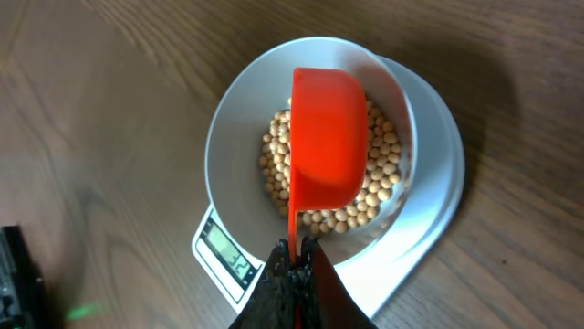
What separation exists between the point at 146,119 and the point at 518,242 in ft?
1.222

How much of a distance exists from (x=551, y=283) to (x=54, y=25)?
75.5cm

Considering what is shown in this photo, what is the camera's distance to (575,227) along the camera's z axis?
155 mm

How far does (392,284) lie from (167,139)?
27.3 centimetres

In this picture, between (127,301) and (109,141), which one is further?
(109,141)

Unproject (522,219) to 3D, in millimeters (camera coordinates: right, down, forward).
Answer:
(133, 32, 167)

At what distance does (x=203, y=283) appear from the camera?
28.1 centimetres

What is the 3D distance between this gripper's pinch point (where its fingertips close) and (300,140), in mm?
43

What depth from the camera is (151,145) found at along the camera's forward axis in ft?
1.138

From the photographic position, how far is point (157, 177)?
1.096 feet

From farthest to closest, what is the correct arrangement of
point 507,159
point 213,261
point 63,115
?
1. point 63,115
2. point 213,261
3. point 507,159

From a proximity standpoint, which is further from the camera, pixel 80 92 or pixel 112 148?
pixel 80 92

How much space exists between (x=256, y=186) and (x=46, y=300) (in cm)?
44.7

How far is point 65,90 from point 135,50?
0.623ft

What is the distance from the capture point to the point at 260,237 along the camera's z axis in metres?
0.171

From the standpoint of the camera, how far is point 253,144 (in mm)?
200

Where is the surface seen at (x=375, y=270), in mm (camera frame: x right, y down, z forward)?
(52, 66, 179)

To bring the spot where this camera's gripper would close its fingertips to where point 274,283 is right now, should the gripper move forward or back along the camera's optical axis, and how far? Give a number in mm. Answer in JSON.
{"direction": "back", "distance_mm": 21}

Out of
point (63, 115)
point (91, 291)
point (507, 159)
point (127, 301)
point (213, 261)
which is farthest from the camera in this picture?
point (63, 115)

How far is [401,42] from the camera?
0.701 feet

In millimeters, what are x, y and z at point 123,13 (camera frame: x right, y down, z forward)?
(-235, -212, 416)

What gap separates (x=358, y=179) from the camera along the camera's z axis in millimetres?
105

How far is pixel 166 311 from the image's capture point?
0.991 feet

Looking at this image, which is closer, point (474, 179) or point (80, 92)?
point (474, 179)

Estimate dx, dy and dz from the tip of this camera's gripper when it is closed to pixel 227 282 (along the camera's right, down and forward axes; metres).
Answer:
(-0.051, 0.065, 0.152)

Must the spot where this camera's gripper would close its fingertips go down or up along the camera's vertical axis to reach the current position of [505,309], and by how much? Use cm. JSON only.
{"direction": "down", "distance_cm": 4.8}

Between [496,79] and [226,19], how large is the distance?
0.826 ft
